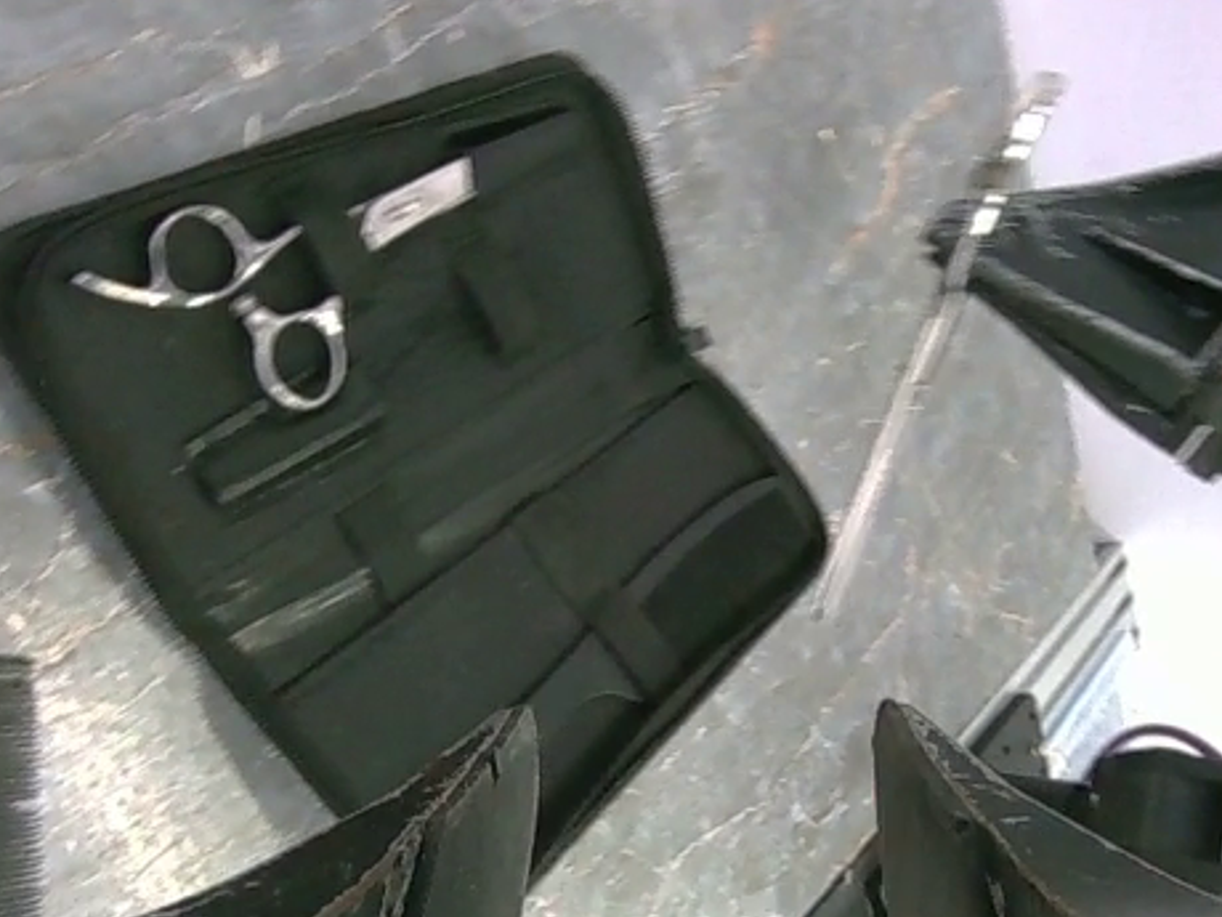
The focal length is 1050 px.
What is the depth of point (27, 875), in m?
0.238
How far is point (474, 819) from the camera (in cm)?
10.7
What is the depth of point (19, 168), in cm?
23.8
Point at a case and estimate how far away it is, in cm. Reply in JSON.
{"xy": [532, 511], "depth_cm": 33.9}
